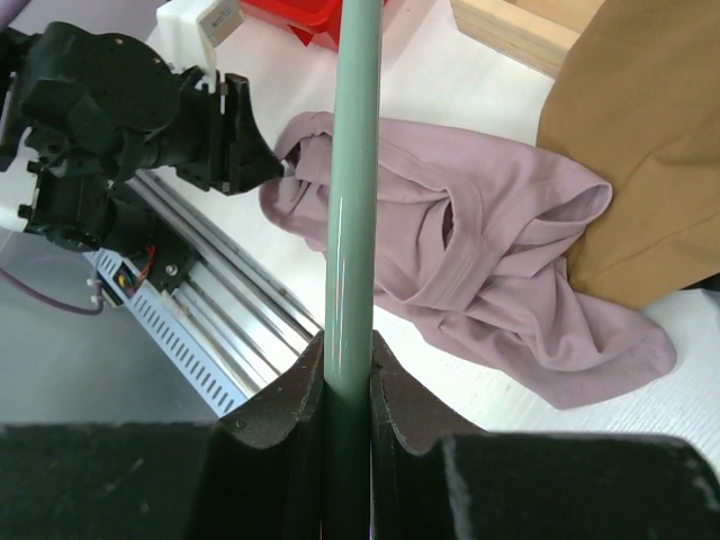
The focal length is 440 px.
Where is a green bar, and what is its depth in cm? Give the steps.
Position in the image: (353, 188)
Endpoints: (326, 269), (374, 270)
Apparent span = sqrt((374 - 326)**2 + (270 - 269)**2) = 48 px
Real span ~ 1.1 cm
Depth = focal length * real span / apparent span = 440 * 1.1 / 48 = 10.1 cm
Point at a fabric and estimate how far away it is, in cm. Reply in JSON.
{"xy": [480, 213], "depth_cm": 35.3}
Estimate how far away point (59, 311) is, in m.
0.621
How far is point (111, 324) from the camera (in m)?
0.572
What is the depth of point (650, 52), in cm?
28.2
